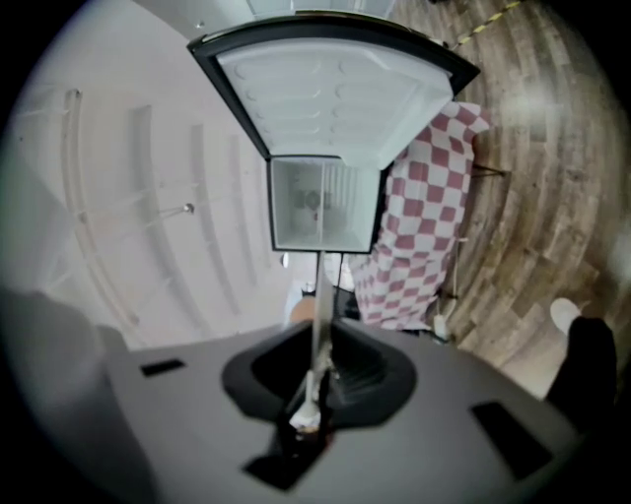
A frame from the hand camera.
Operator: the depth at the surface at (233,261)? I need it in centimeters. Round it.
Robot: 349
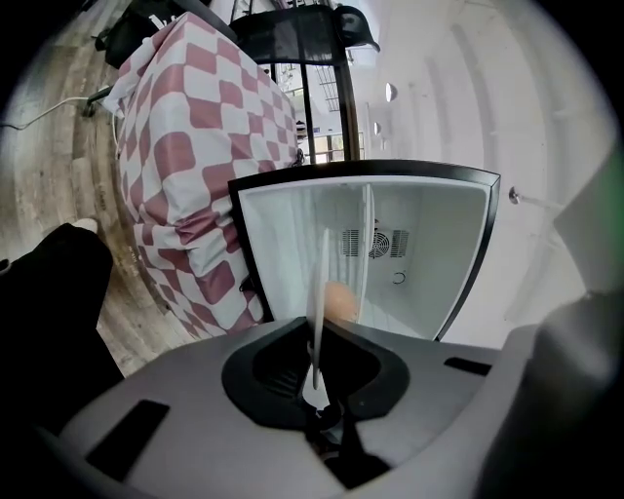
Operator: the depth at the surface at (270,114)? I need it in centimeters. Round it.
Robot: 37
